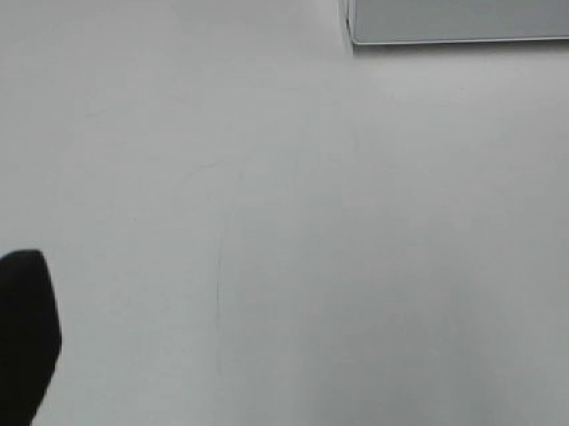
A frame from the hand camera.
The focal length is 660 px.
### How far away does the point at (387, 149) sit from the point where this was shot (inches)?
I'd say 18.5 inches.

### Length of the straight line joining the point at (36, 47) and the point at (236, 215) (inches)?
Approximately 9.8 inches.

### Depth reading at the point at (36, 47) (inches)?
It's 21.9 inches away.

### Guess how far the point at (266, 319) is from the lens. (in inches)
Close to 15.7 inches.

